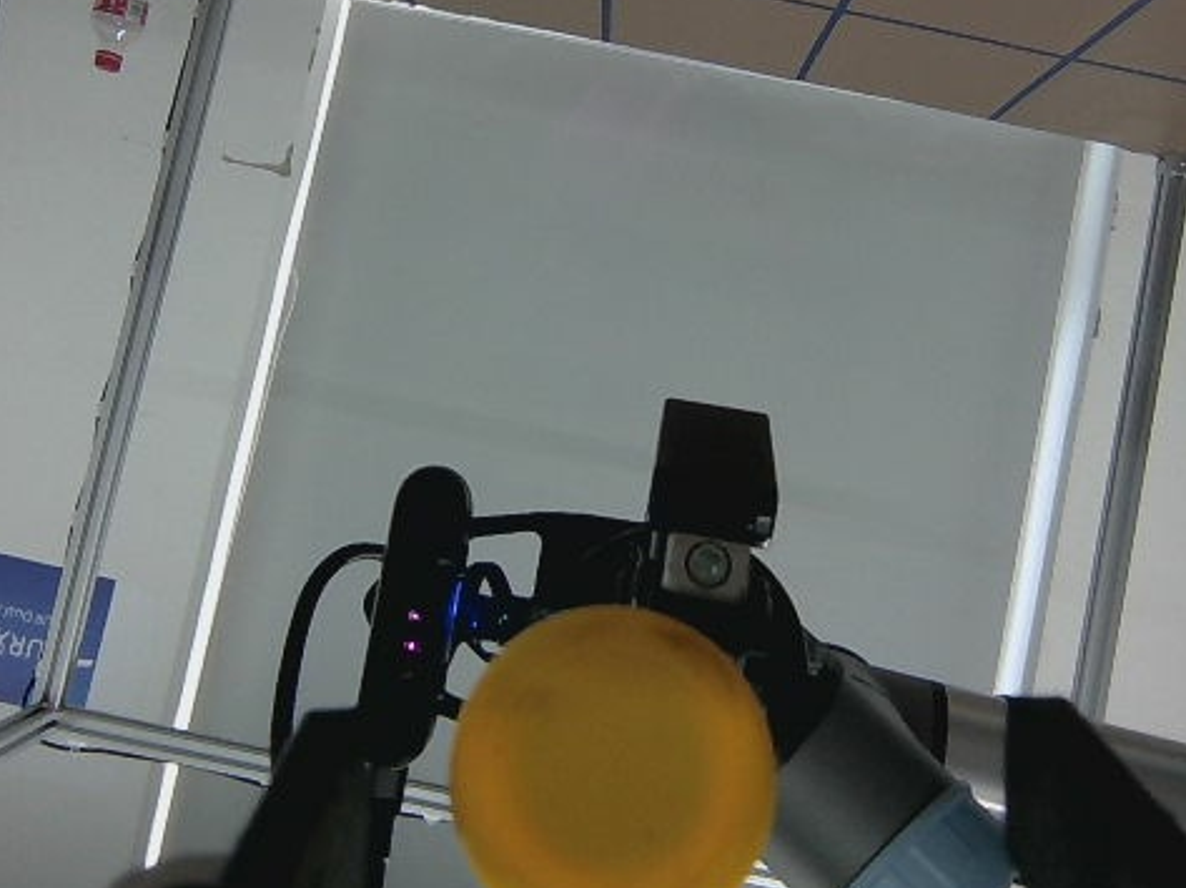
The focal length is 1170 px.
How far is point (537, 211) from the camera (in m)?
2.411
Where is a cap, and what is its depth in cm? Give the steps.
Location: (615, 771)
Opposite edges: (452, 765), (776, 765)
Apparent size = 776 - 452 = 324 px
Physical size ≈ 6.4 cm
Distance from the camera = focal length * physical size / apparent size = 1170 * 6.4 / 324 = 23.1 cm
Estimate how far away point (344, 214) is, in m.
2.430
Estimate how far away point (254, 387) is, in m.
2.389
